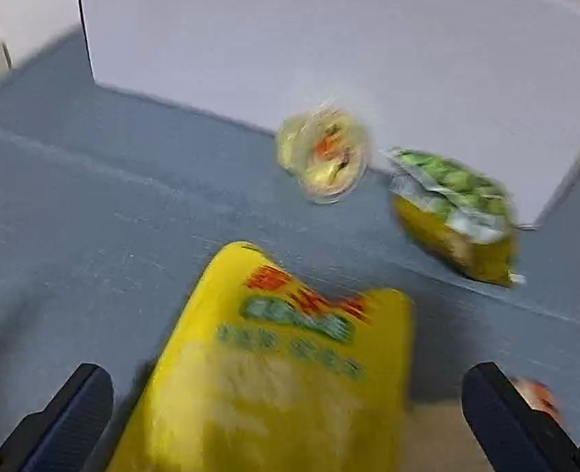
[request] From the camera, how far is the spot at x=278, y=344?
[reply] Approximately 11.6 centimetres.
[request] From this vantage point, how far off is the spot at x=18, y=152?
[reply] Approximately 20.4 centimetres.
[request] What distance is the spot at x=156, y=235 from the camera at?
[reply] Approximately 17.7 centimetres.
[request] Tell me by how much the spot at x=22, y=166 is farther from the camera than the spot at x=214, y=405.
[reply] Approximately 9.0 centimetres.
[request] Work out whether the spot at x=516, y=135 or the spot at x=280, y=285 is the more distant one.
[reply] The spot at x=516, y=135.
